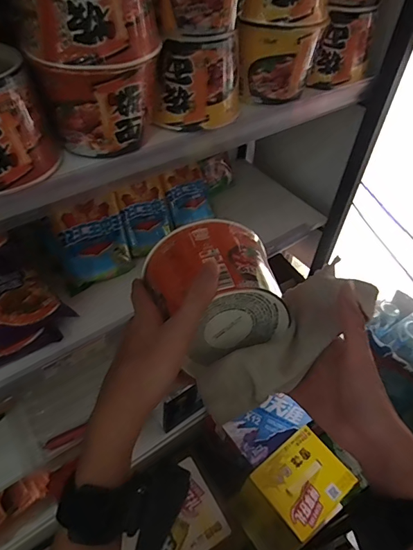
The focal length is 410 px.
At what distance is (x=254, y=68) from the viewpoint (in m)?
0.567

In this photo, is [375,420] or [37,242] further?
[37,242]

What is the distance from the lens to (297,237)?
86.9 centimetres

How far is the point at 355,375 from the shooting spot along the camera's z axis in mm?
339

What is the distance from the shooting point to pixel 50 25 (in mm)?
379

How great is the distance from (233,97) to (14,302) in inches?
17.21

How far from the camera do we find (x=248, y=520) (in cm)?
111.1

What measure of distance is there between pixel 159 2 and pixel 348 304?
384 mm

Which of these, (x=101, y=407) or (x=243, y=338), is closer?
(x=101, y=407)

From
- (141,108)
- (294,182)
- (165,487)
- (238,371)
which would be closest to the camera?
(165,487)

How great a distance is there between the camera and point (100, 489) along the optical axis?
28.4 cm

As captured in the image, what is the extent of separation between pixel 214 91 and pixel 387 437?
1.434 feet

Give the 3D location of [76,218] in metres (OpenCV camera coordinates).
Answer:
(-0.214, -0.093, 0.669)

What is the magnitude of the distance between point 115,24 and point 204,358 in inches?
12.99

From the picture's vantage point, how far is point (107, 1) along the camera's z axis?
1.206ft

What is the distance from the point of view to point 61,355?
0.640 metres

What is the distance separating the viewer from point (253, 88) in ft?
1.920

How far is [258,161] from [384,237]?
1023 millimetres

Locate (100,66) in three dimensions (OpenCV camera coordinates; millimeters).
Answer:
(-105, -207, 401)

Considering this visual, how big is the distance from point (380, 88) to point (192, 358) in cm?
59.7

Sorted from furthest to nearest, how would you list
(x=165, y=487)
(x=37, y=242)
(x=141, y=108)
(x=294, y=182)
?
(x=294, y=182) > (x=37, y=242) > (x=141, y=108) > (x=165, y=487)

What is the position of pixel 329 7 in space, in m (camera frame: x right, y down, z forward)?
(0.175, -0.379, 0.576)

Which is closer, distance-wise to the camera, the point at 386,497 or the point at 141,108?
the point at 386,497
